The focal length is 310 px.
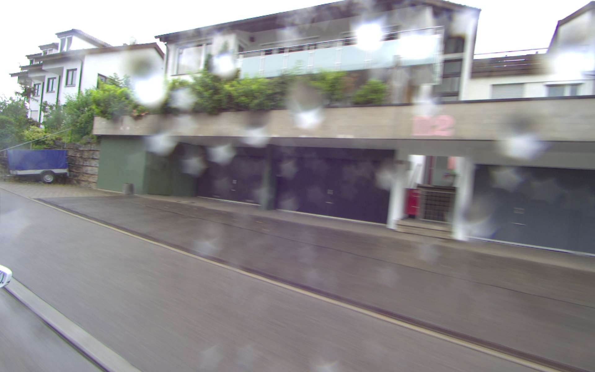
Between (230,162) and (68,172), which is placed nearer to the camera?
(230,162)

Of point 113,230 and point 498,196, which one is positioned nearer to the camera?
point 113,230

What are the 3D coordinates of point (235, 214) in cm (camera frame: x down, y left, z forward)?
(65, 214, 1039)

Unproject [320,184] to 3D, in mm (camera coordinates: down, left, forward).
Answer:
(-352, -815, 11682)

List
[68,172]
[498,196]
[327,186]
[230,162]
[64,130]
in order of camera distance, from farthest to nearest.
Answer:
1. [64,130]
2. [68,172]
3. [230,162]
4. [327,186]
5. [498,196]

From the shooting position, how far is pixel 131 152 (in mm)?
13895

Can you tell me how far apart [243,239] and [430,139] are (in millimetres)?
5103

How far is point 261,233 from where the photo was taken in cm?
754

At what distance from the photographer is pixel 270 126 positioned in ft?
32.3

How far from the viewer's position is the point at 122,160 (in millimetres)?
14146

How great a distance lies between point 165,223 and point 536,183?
9.98 m

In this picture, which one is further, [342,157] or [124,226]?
[342,157]

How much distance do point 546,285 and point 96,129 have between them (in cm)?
1737

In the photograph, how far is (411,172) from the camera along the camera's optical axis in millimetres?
11348

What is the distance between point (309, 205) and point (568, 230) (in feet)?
25.0

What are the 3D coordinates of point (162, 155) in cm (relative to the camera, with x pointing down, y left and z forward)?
(-172, 623, 1395)

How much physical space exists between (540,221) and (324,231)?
19.0ft

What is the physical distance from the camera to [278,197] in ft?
40.7

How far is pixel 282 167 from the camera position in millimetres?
12421

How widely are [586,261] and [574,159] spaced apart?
246 centimetres

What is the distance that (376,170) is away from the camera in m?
10.7

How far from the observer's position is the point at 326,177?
11.6 m

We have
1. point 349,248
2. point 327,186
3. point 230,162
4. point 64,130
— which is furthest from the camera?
point 64,130
